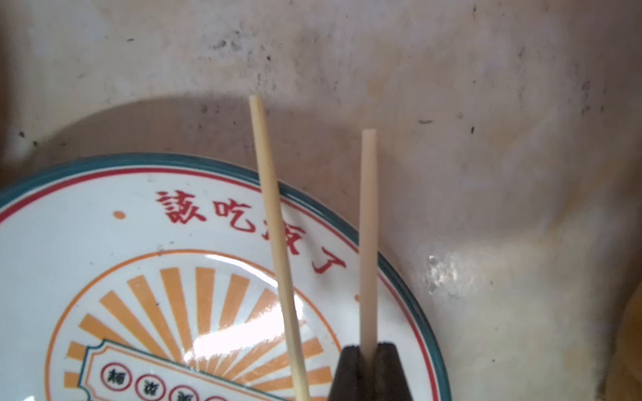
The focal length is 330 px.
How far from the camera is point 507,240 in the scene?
12.8cm

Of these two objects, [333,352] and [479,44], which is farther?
[333,352]

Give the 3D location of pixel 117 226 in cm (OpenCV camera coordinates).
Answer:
(-7.4, 0.9, 13.3)

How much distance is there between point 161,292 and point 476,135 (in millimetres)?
140

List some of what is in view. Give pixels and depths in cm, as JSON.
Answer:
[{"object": "worktop", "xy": [400, 29], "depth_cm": 11.8}, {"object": "sunburst plate", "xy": [24, 187], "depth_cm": 11.8}]

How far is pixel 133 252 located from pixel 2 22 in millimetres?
89

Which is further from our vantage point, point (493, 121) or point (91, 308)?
point (91, 308)

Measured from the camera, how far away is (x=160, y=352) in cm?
15.1

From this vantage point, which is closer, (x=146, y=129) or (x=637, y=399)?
(x=637, y=399)

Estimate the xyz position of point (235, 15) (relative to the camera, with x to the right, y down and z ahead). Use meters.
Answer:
(-0.031, -0.064, 0.123)

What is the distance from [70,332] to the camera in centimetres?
15.1

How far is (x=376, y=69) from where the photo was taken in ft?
0.399

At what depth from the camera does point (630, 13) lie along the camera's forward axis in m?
0.106

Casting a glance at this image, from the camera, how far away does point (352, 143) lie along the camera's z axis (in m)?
0.127

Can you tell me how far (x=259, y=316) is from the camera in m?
0.142

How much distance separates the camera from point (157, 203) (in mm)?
125

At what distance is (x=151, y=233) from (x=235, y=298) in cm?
3.9

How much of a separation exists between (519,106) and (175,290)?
0.154 meters
